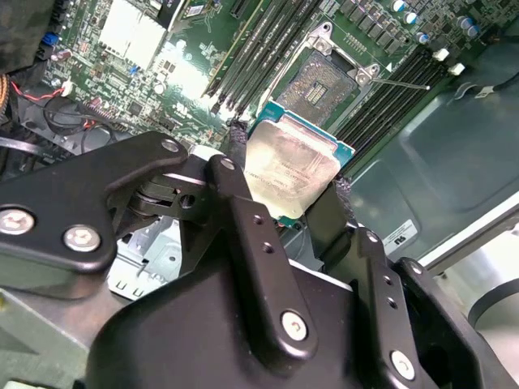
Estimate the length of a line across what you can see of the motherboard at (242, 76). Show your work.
Actual span ≈ 37.3 cm
Opposite edges: (45, 76), (456, 76)
Span in pixels = 456 − 45 = 411 px
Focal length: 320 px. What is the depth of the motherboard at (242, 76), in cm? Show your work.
Distance from the camera = focal length × actual span ÷ span in pixels = 320 × 37.3 ÷ 411 = 29.0 cm
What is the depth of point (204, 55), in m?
0.282
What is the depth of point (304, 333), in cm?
6.2
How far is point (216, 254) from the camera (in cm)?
9.1
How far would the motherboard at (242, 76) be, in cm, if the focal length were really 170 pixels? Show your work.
Distance from the camera = focal length × actual span ÷ span in pixels = 170 × 37.3 ÷ 411 = 15.4 cm
